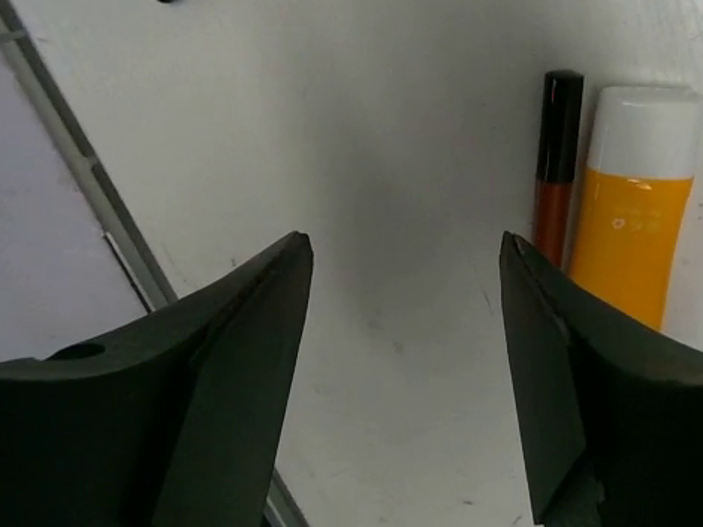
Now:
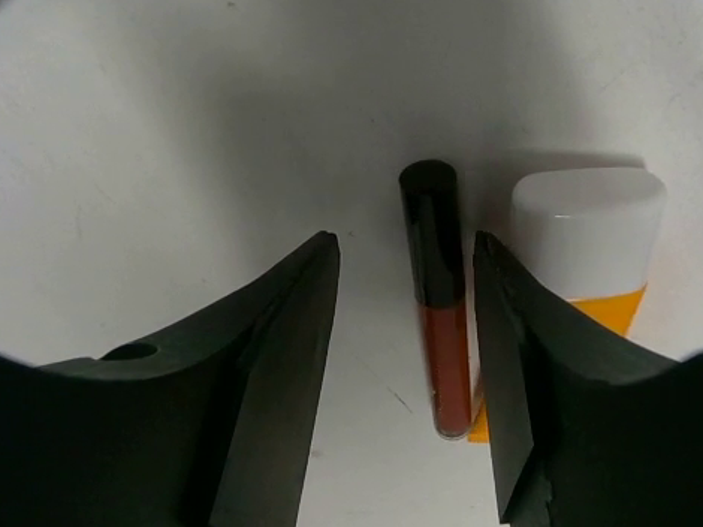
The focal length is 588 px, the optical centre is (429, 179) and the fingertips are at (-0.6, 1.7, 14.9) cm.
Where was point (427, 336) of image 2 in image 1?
[539, 211]
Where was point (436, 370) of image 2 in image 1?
[541, 239]
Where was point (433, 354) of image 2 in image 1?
[541, 227]
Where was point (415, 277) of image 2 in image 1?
[540, 157]
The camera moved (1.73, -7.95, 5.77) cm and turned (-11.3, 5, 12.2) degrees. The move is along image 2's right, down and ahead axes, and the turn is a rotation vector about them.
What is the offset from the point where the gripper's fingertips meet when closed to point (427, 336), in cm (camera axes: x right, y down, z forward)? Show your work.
Same point in image 1: (539, 211)
Lens distortion: small
With the camera's turn undone = (539, 211) rotated by (11.3, -5, -12.2) degrees = (480, 77)
Disparity in y = 77 − 336 = -259 px
Pixels from centre = 77 − 179 = -102 px
Depth = (focal length × move down − pixels from centre × move ahead) ÷ disparity = (588 × (-7.95) − (-102) × 5.77) ÷ (-259) = (-4674.6 − (-588.54)) ÷ (-259) = -4086.06 ÷ (-259) = 15.8 cm
Right of the camera = (x − centre x) × depth ÷ focal length = (427 − 429) × 15.8 ÷ 588 = -0.1 cm
Down from the camera = (y − centre y) × depth ÷ focal length = (336 − 179) × 15.8 ÷ 588 = 4.2 cm
Offset = (right, down, depth) − fingertips = (-0.1, 4.2, 15.8) − (-0.6, 1.7, 14.9) = (0.5, 2.5, 0.9) cm
Would closing now pinch that exact spot? no
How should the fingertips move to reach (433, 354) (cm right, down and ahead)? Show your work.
Same point in image 1: (541, 227)
Lens distortion: small
With the camera's turn undone = (541, 227) rotated by (11.3, -5, -12.2) degrees = (485, 92)
Disparity in y = 92 − 354 = -262 px
Pixels from centre = 92 − 179 = -87 px
Depth = (focal length × move down − pixels from centre × move ahead) ÷ disparity = (588 × (-7.95) − (-87) × 5.77) ÷ (-262) = (-4674.6 − (-501.99)) ÷ (-262) = -4172.61 ÷ (-262) = 15.9 cm
Right of the camera = (x − centre x) × depth ÷ focal length = (433 − 429) × 15.9 ÷ 588 = 0.1 cm
Down from the camera = (y − centre y) × depth ÷ focal length = (354 − 179) × 15.9 ÷ 588 = 4.7 cm
Offset = (right, down, depth) − fingertips = (0.1, 4.7, 15.9) − (-0.6, 1.7, 14.9) = (0.7, 3.0, 1.0) cm
Would closing now pinch that exact spot? no
